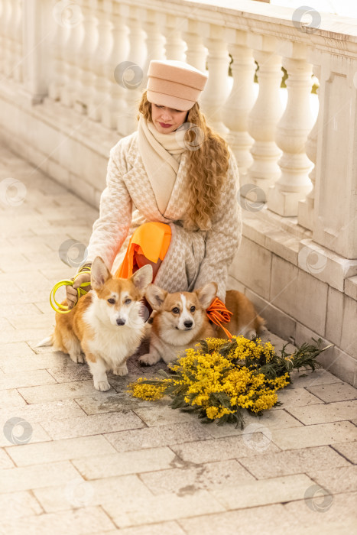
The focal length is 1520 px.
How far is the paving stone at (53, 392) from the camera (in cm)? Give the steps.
Edge pixels: (21, 396), (93, 387)
Actual span: about 35.5 cm
Span in pixels = sqrt((93 - 21)^2 + (396 - 387)^2) = 73 px
Distance from the camera = focal length * actual span / span in pixels = 1520 * 35.5 / 73 = 739.2 cm
